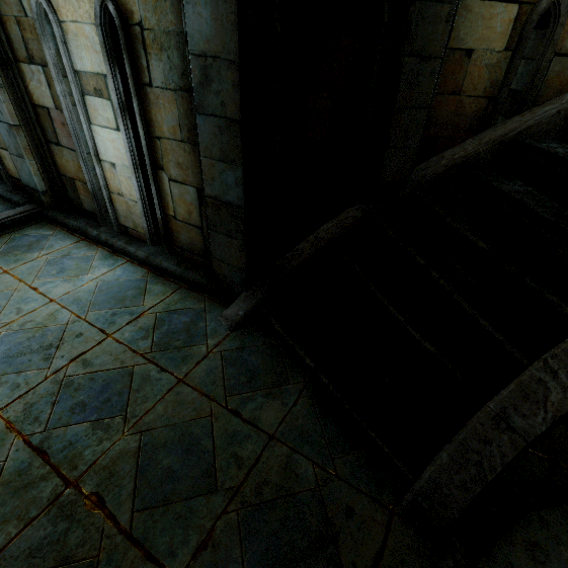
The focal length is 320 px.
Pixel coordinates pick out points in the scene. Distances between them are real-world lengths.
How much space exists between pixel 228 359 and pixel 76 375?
127cm

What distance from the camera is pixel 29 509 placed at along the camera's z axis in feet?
6.96

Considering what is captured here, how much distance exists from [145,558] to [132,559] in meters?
0.07

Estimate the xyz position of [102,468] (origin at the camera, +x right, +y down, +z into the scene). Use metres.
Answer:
(-1.22, 1.25, 2.31)

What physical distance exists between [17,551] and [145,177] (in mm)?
3299

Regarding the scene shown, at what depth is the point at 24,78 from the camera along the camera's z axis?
396 cm

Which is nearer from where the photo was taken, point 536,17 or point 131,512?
point 131,512

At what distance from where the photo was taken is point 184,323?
3.41 m

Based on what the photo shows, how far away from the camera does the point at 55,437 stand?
247 cm

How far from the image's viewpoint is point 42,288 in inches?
149

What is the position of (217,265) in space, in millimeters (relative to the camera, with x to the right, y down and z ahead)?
(-709, -204, 3527)

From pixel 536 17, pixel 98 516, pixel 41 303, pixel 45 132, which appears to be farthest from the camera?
pixel 45 132

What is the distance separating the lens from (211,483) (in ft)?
7.36

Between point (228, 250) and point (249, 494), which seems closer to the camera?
point (249, 494)

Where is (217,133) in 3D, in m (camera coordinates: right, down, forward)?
(-0.54, -1.23, 2.63)

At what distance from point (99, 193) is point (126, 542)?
3.95m

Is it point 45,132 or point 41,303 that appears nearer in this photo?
point 41,303

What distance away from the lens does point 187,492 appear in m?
2.20

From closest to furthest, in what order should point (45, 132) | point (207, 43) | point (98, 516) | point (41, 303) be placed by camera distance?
point (98, 516) → point (207, 43) → point (41, 303) → point (45, 132)

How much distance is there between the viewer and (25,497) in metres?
2.17

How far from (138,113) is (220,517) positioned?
3477 mm

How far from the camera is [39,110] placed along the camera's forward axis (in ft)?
13.6

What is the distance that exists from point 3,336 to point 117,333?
1.02 metres
